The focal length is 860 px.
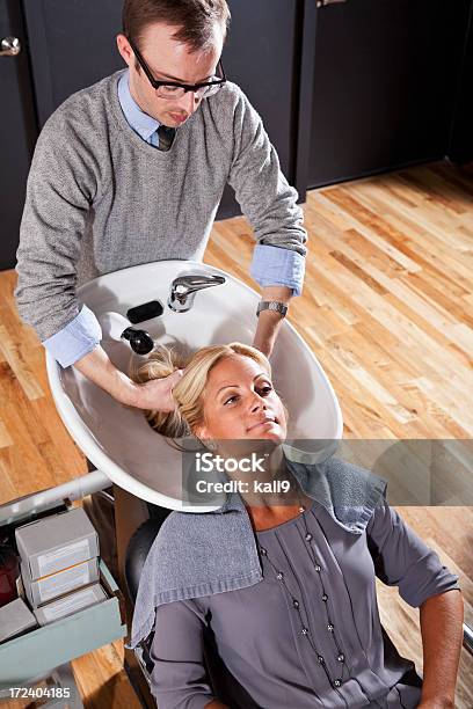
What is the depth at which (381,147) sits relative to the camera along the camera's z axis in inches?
151

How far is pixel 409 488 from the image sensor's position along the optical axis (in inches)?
94.6

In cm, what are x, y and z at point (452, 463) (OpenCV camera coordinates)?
(63, 32, 248)

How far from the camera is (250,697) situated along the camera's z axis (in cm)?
135

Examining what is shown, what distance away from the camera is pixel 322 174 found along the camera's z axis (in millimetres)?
3740

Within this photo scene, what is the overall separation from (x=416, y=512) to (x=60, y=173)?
4.64 feet

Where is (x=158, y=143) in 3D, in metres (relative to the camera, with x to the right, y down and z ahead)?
(-0.14, -0.37, 1.51)

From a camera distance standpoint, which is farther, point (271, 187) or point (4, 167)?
point (4, 167)

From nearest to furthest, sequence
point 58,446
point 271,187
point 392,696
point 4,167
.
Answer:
1. point 392,696
2. point 271,187
3. point 58,446
4. point 4,167

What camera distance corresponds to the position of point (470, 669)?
1.90 metres

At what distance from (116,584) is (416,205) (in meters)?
2.59

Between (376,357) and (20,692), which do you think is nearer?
(20,692)

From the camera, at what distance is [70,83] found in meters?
2.93

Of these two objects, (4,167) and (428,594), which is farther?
(4,167)

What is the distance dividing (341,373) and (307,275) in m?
0.58

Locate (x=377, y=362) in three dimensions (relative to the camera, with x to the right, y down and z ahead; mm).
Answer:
(464, 25, 2820)

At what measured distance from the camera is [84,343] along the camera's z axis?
1.45 metres

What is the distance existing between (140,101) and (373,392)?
1503mm

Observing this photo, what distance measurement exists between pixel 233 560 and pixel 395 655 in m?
0.34

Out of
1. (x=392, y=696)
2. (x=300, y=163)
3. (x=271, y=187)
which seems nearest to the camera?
(x=392, y=696)

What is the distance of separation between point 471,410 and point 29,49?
1820mm

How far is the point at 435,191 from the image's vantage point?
12.4 ft

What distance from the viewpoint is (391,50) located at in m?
3.54
